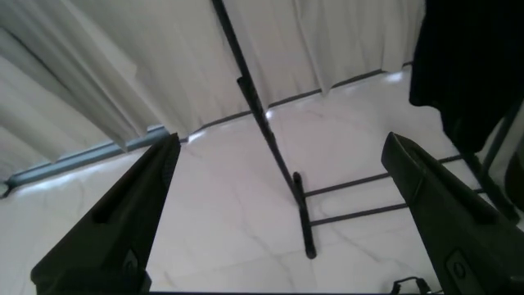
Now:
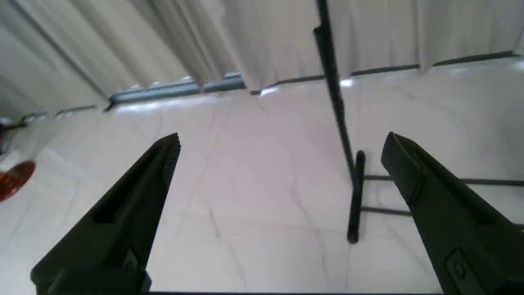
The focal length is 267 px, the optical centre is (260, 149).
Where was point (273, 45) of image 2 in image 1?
[191, 93]
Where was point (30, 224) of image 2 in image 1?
out of view
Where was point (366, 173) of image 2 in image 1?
[305, 191]
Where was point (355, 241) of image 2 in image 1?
[314, 255]
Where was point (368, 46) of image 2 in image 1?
[276, 80]
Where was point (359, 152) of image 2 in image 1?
[295, 173]
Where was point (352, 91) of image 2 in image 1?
[273, 121]
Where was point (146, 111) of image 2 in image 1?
[60, 185]
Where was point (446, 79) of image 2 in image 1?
[343, 97]
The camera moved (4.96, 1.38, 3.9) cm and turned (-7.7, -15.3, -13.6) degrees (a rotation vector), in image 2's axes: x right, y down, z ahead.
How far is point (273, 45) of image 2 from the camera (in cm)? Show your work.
In image 1: (191, 93)
Lens distortion: small
With the camera's turn undone = (191, 93) rotated by (7.7, 15.3, 13.6) degrees = (281, 50)
Shift in x = 281 - 273 = 8 px, too small to triangulate
Depth by eye ≈ 152.6 cm
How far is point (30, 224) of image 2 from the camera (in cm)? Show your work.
In image 1: out of view, so can't triangulate
Depth by eye ≈ 171.8 cm
